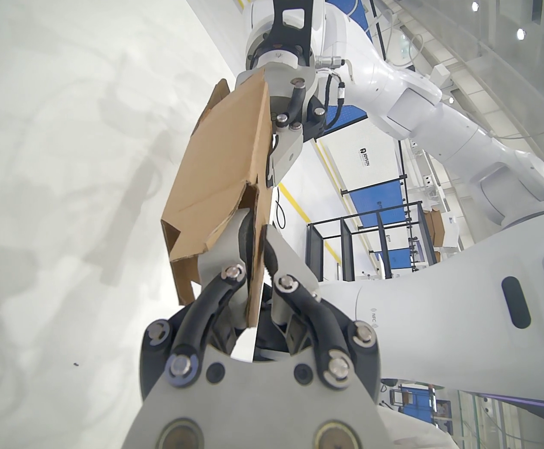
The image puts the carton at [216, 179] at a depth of 107 millimeters.
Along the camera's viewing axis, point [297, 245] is 2033 millimeters out.
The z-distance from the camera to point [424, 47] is 4150 millimeters.
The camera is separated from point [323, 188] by 3064 millimeters.
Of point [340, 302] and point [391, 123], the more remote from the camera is point [340, 302].
